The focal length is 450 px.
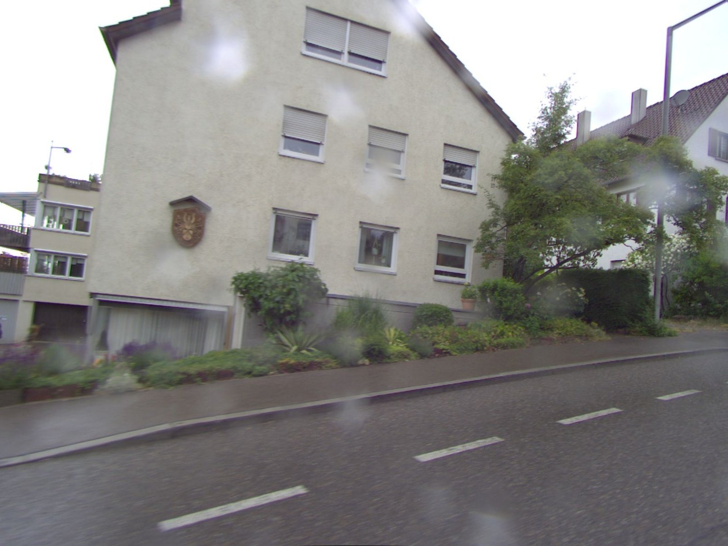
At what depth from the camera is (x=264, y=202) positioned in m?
11.4

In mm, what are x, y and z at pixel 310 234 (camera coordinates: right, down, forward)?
(-1421, -981, 11923)

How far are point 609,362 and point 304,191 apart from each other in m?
7.89

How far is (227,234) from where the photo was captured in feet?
36.4

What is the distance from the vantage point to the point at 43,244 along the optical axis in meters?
24.8

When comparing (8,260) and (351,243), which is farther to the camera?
(8,260)

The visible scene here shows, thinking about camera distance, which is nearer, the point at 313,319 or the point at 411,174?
the point at 313,319

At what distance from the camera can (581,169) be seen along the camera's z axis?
9990 mm

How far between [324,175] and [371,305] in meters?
4.60

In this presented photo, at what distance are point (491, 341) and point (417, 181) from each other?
569 cm

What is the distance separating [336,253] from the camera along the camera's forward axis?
39.5 ft

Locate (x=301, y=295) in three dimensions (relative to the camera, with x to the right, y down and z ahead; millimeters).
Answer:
(-1174, 395, 8356)

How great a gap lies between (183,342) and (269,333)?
4514 mm

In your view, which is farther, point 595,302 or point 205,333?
point 595,302

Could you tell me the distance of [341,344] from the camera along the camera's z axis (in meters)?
7.02

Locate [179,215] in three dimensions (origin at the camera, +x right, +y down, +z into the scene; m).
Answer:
(-4.43, -1.31, 10.69)

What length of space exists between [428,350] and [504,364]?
2.43 meters

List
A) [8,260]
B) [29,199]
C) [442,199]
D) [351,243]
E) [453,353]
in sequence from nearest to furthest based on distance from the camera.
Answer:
[453,353]
[351,243]
[442,199]
[8,260]
[29,199]

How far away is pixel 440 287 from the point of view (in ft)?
42.8

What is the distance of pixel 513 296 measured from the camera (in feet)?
31.5

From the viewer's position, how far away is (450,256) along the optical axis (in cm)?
1338

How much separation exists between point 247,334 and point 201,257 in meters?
3.36

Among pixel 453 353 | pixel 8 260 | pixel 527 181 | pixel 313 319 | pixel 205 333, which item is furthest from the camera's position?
pixel 8 260
